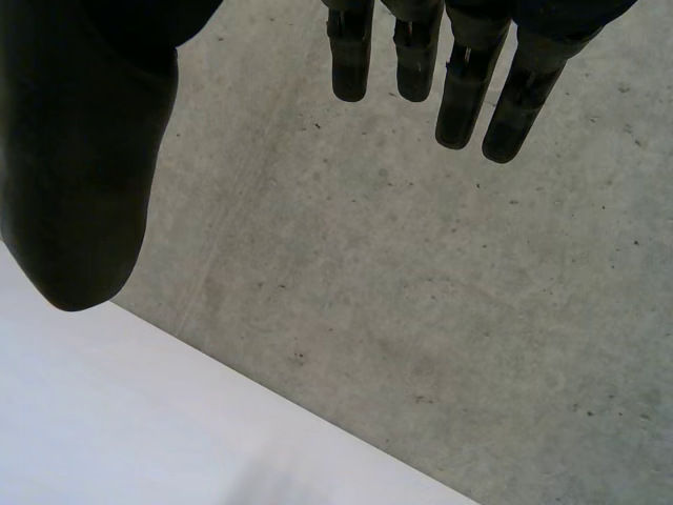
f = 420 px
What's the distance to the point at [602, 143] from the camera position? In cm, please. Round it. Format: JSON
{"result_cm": 59}
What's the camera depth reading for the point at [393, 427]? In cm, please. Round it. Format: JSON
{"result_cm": 67}
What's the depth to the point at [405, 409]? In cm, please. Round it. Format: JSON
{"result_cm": 66}
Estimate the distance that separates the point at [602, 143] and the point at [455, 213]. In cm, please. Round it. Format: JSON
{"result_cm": 23}
